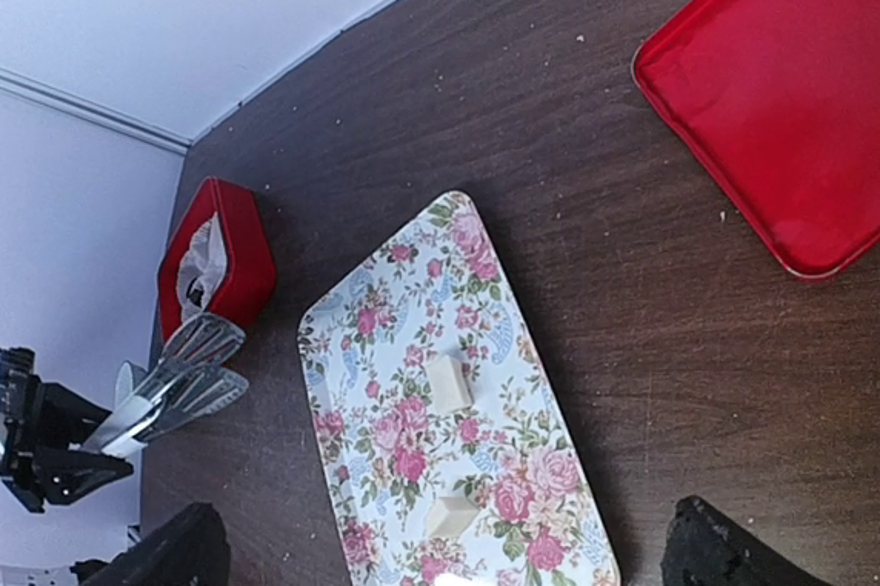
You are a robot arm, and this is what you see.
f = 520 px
- Which vertical line of a 3x3 composition grid lies farther from the red lid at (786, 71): left or right?
[A] left [B] right
- [A] left
- Of the two sideways gaps around the red lid, is the gap to the left border the larger one?
[A] no [B] yes
- [B] yes
